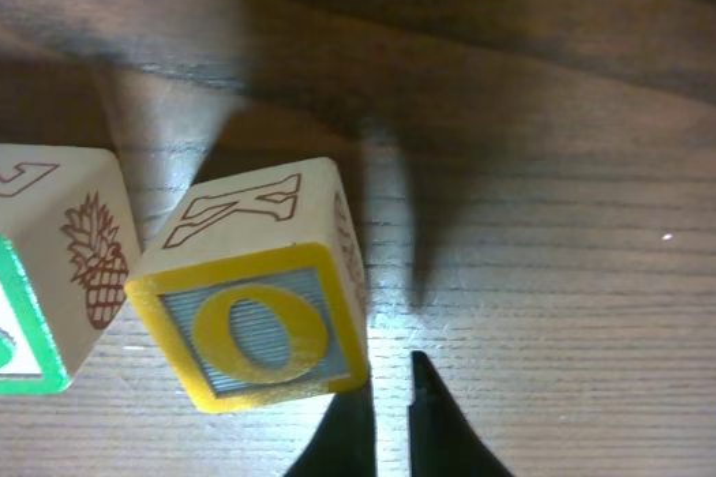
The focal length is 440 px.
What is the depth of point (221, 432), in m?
0.123
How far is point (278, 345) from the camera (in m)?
0.067
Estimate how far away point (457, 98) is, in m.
0.080
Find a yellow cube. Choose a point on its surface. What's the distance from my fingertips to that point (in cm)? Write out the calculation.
Where the fingertips would meet: at (378, 392), depth ≈ 9.5 cm
Yellow cube: at (244, 285), depth ≈ 6.1 cm
Forward = object depth - fingertip depth = 6.1 - 9.5 = -3.4 cm
Right of the fingertips ≈ -1.8 cm
Down from the fingertips ≈ -2.7 cm
Total distance = √(forward² + right² + down²) = √((-3.4)² + (-1.8)² + (-2.7)²) = 4.7 cm
